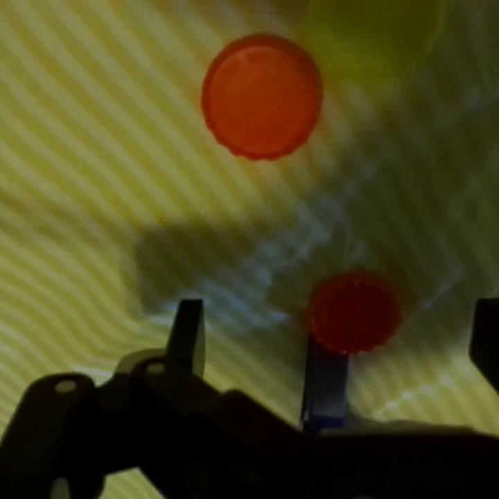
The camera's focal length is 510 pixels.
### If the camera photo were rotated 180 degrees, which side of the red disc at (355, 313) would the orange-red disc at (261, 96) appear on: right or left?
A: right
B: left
A

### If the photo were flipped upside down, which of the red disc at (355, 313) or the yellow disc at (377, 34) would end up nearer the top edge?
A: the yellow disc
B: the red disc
B

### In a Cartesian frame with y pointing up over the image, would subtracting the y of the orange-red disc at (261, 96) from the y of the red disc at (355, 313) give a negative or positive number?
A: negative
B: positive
A

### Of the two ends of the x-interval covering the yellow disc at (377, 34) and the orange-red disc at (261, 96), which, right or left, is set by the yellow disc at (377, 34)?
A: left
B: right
B

